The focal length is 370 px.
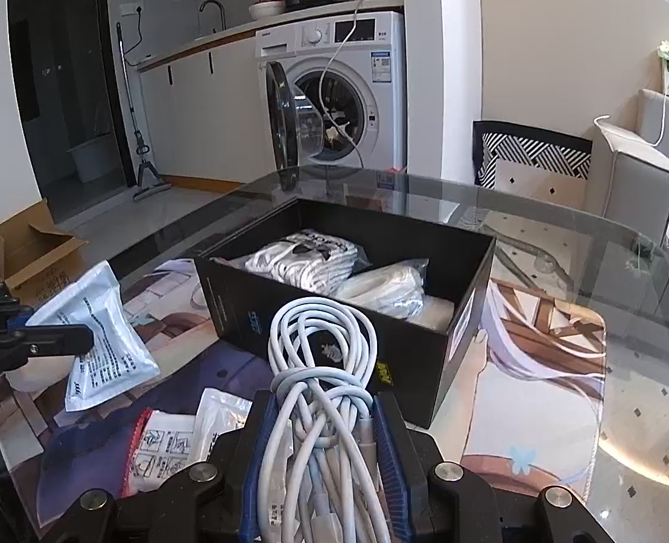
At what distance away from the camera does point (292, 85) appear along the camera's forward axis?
1.064 m

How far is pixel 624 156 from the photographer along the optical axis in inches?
24.70

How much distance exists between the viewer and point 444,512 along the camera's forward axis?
66 millimetres

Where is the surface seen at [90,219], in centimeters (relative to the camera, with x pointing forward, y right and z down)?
(196.0, -152.7, -37.0)

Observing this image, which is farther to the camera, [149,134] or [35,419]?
[149,134]

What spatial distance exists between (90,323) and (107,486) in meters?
0.103

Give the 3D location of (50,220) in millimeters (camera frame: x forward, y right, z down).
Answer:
(1217, -1187, -252)

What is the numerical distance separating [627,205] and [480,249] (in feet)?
2.449

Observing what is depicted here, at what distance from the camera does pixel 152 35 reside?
73.29 inches

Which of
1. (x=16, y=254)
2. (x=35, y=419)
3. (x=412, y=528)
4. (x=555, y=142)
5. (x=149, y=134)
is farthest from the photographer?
(x=149, y=134)

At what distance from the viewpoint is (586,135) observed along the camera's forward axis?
1228 millimetres

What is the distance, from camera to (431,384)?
174 millimetres

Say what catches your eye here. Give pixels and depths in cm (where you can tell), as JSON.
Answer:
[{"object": "glass table", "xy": [639, 329]}, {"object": "black box", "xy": [428, 360], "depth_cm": 16.8}, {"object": "washing machine", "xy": [343, 88], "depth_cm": 119.6}, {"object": "cardboard box", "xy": [35, 251]}]

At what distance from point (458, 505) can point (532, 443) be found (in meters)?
0.158

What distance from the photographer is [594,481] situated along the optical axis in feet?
0.490

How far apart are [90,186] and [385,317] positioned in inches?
125.08

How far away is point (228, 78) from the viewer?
5.164 ft

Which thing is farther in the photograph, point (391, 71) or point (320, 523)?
point (391, 71)
